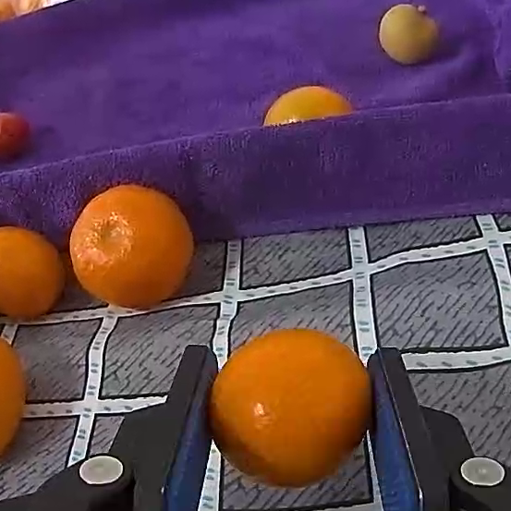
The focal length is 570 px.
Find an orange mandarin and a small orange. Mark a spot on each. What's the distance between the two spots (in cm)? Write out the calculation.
Orange mandarin: at (289, 409), depth ≈ 9.5 cm
Small orange: at (306, 107), depth ≈ 19.2 cm
Gap in the image plane ≈ 7.1 cm
Depth gap = 19.2 − 9.5 = 9.7 cm
Straight-line distance = √(gap in the image plane² + depth gap²) = √(7.1² + 9.7²) = 12.0 cm
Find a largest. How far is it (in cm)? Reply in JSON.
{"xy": [131, 245], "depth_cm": 16.9}
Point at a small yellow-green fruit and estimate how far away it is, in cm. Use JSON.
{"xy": [407, 33], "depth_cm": 24.3}
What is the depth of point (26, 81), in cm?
33.1
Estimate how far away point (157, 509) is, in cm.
7.1
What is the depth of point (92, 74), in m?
0.322
